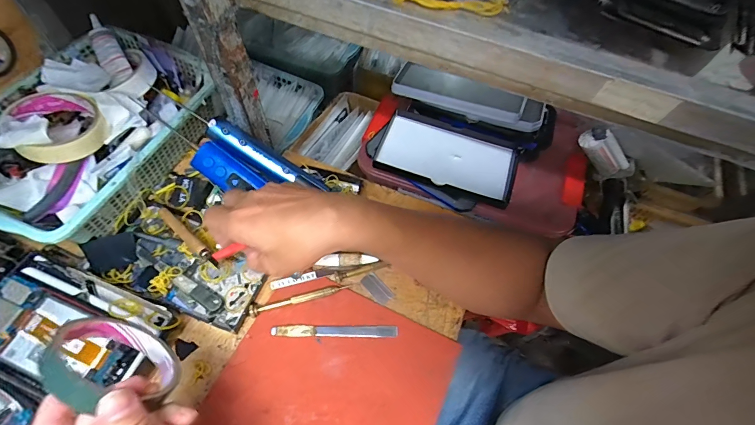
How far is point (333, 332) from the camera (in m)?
0.369
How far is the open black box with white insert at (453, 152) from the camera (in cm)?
50.1
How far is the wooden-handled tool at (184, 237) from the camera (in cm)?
38.9
